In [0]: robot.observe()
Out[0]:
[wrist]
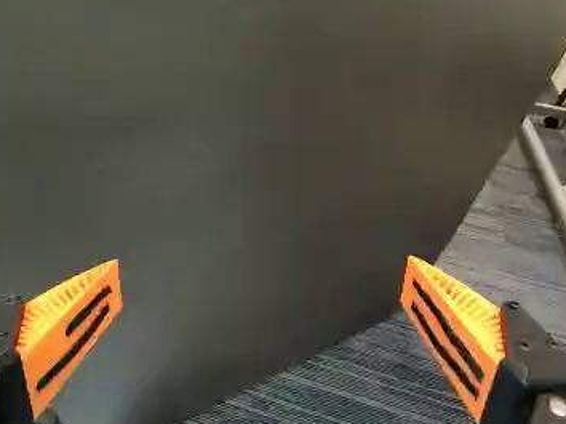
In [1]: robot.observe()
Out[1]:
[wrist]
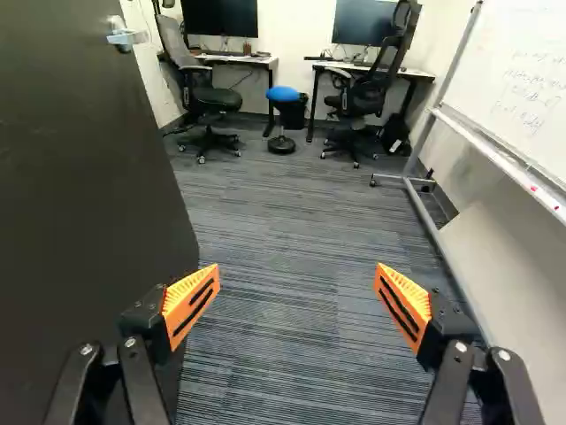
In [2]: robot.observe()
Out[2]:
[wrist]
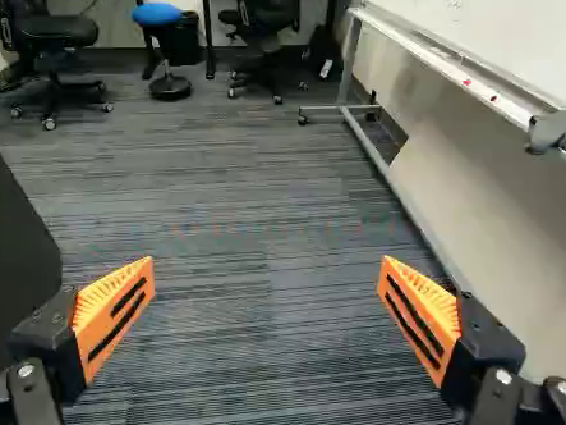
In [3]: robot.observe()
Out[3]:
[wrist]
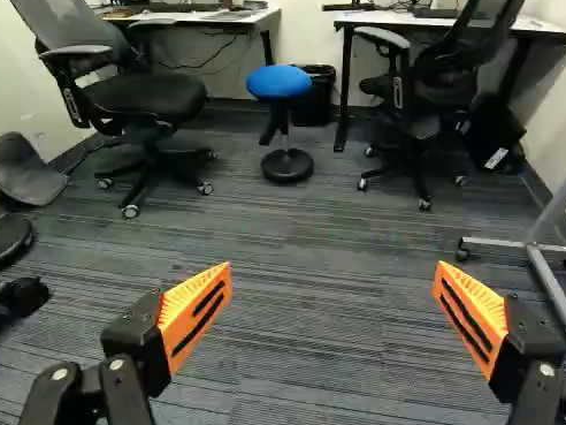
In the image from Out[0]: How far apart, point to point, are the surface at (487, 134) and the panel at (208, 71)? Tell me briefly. About 0.572 m, straight-line.
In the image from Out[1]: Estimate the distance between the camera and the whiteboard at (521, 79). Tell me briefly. Depth: 0.845 m.
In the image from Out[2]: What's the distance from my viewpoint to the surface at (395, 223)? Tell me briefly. Approximately 1.441 m.
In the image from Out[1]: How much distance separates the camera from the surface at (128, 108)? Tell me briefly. 0.593 m, roughly.
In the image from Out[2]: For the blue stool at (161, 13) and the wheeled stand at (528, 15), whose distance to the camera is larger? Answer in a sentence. My answer is the blue stool.
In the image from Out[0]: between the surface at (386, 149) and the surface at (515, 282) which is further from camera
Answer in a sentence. The surface at (515, 282) is further.
